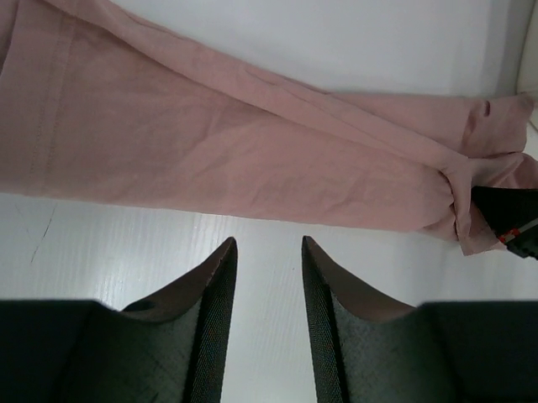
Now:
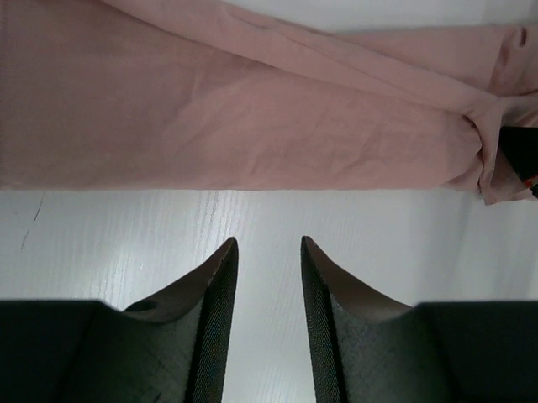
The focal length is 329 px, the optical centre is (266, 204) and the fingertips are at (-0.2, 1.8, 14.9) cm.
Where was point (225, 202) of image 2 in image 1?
[217, 222]
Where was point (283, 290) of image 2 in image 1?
[272, 301]
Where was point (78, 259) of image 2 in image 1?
[82, 270]
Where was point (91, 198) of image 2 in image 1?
[95, 216]
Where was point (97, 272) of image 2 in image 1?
[99, 283]
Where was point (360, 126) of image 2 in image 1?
[348, 171]
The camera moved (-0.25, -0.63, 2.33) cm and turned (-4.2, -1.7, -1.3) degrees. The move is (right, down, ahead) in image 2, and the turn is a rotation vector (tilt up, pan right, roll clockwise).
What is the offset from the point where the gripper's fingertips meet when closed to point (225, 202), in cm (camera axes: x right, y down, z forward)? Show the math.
Match in image 1: (217, 222)
Lens distortion: small
Without the rotation = (217, 222) rotated by (4.2, 1.7, 1.3) degrees = (227, 197)
Parallax in y = 197 - 202 = -5 px, too small to triangulate
Depth by eye ≈ 23.5 cm
Right of the camera = (x - centre x) * depth / focal length = (225 - 266) * 23.5 / 329 = -2.9 cm
Down from the camera = (y - centre y) * depth / focal length = (202 - 204) * 23.5 / 329 = -0.1 cm
From the fingertips = (right, down, depth) - fingertips = (-2.9, -0.1, 23.5) - (-0.2, 1.8, 14.9) = (-2.7, -1.9, 8.6) cm
Is that point where the fingertips would close? no
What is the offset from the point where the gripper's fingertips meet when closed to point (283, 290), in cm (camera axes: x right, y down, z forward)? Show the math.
Match in image 1: (272, 301)
Lens distortion: small
Without the rotation = (272, 301) rotated by (4.2, 1.7, 1.3) degrees = (280, 276)
Parallax in y = 276 - 290 = -14 px
Pixels from centre = 276 - 204 = 72 px
Depth = (focal length * move down - pixels from centre * move ahead) / parallax = (329 * (-0.63) - 72 * 2.33) / (-14) = (-207.27 - 167.76) / (-14) = -375.03 / (-14) = 26.8 cm
Right of the camera = (x - centre x) * depth / focal length = (283 - 266) * 26.8 / 329 = 1.4 cm
Down from the camera = (y - centre y) * depth / focal length = (290 - 204) * 26.8 / 329 = 7.0 cm
From the fingertips = (right, down, depth) - fingertips = (1.4, 7.0, 26.8) - (-0.2, 1.8, 14.9) = (1.6, 5.2, 11.9) cm
Is that point where the fingertips would close? no
